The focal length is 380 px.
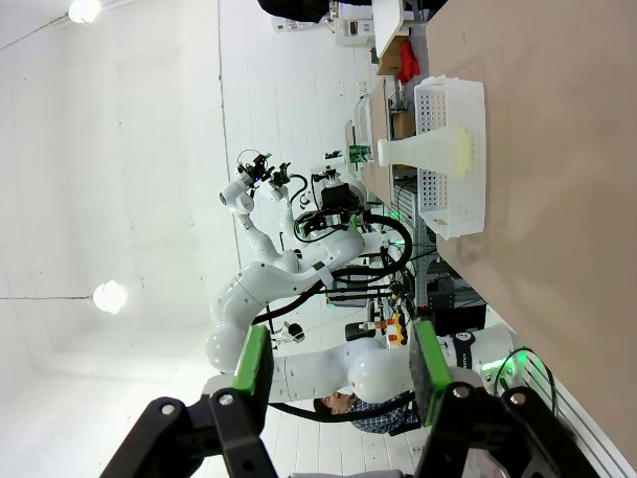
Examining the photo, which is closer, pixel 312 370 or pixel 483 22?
pixel 483 22

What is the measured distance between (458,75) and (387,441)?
2.981m

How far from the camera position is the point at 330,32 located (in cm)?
410.4

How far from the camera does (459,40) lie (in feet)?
2.099

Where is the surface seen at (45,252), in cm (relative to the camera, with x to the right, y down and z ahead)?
(-374.6, 18.1, 427.5)

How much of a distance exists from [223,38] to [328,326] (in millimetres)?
3664

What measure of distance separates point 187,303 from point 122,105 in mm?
2725

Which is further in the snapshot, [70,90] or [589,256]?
[70,90]

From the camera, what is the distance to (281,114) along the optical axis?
14.181 ft

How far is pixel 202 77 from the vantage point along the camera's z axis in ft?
13.604

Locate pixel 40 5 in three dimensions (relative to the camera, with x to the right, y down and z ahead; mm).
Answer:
(-3547, -2955, 3191)

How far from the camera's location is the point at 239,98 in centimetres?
424.2

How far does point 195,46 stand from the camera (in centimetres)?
404.9

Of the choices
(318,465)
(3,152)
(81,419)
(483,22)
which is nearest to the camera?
(483,22)

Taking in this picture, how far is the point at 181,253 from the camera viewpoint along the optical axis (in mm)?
4651

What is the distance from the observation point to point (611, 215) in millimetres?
302

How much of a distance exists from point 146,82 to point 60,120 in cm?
136.2

